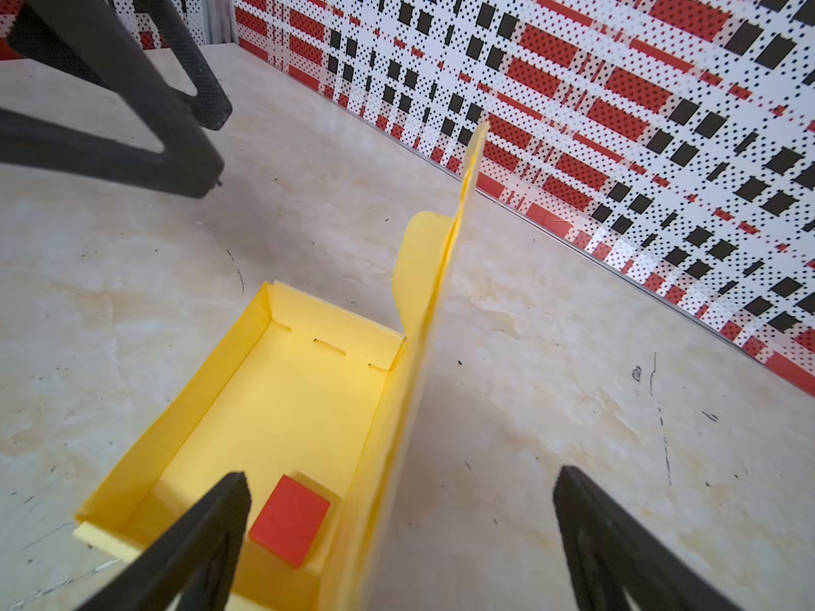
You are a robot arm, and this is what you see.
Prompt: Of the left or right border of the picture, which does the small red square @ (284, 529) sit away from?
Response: right

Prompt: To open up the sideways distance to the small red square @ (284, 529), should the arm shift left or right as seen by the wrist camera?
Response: right

